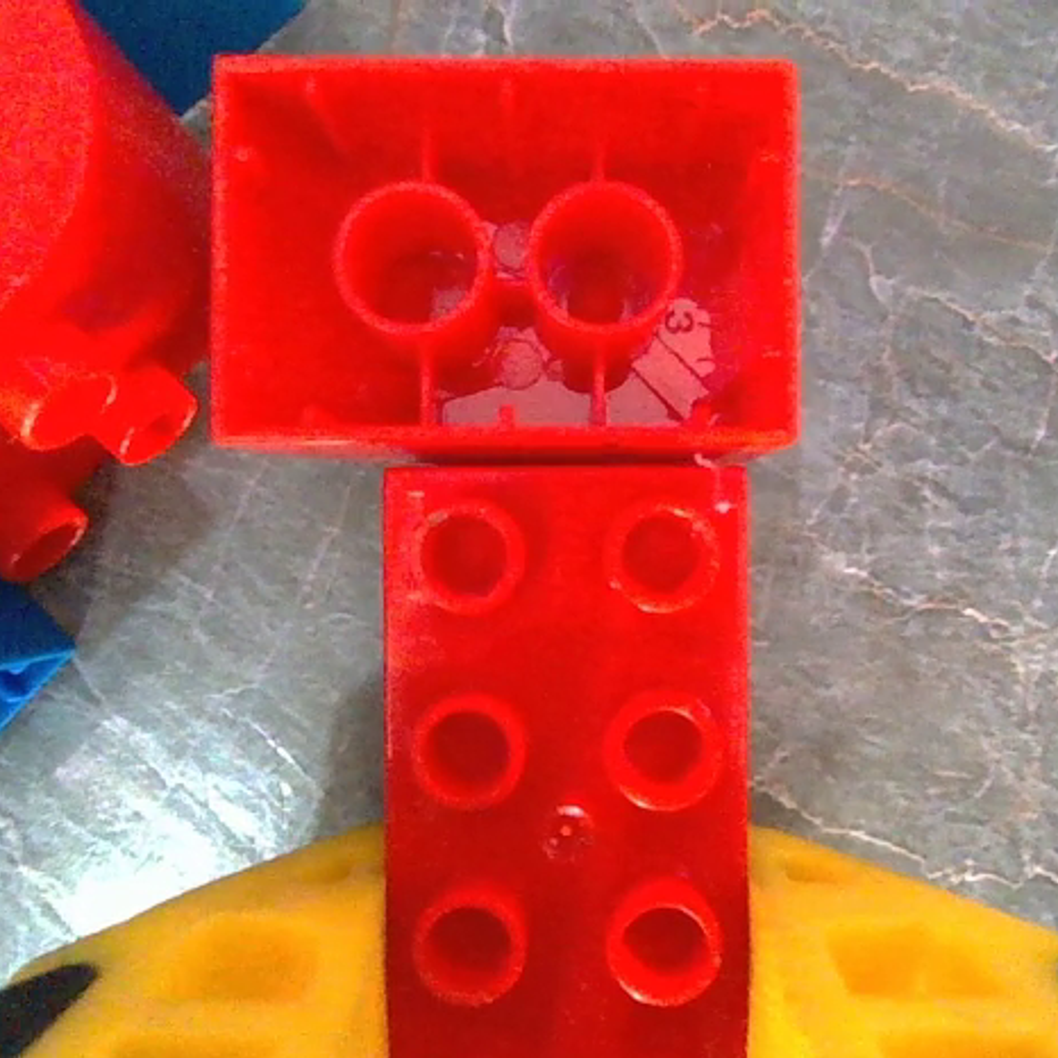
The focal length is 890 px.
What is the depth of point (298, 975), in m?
0.068
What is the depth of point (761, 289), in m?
0.075
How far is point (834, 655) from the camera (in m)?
0.096
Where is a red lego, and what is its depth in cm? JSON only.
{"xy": [23, 191], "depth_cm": 6.4}
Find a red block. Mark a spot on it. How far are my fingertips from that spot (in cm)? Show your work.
Where the fingertips would meet: at (578, 871), depth ≈ 9.3 cm
Red block: at (568, 602), depth ≈ 7.4 cm
Ahead = object depth − fingertip depth = 7.4 − 9.3 = -1.9 cm
Right of the fingertips ≈ -0.1 cm
Down from the fingertips ≈ -3.0 cm
Total distance = √(ahead² + right² + down²) = √((-1.9)² + (-0.1)² + (-3.0)²) = 3.6 cm
